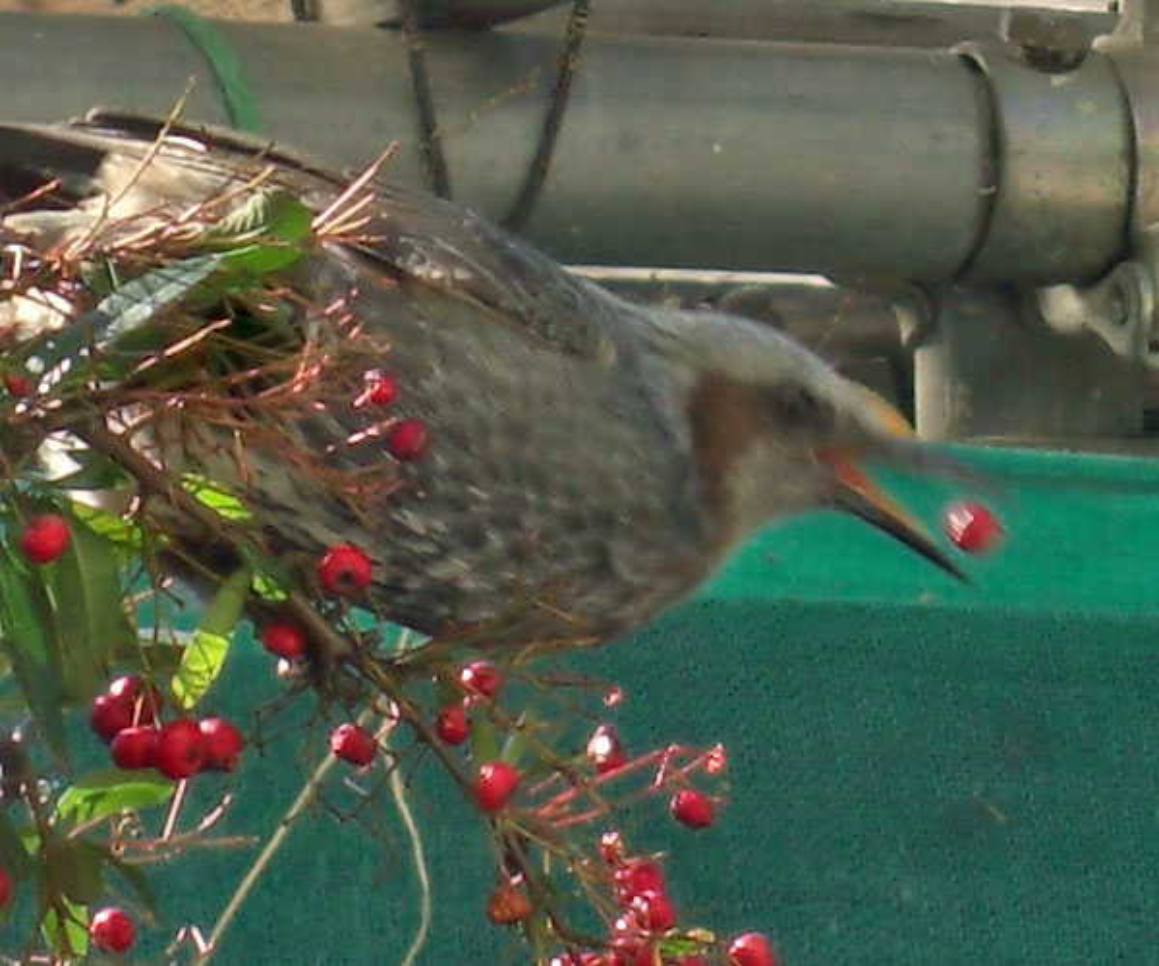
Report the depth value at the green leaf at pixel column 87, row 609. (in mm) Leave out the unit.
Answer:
469
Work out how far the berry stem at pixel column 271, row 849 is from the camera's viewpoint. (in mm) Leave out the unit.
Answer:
609
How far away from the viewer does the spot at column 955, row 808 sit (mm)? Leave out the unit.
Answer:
766
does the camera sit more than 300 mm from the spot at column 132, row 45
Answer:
yep
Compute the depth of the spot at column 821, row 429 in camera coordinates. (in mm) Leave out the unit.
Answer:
611
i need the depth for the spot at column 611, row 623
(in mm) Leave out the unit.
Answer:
594
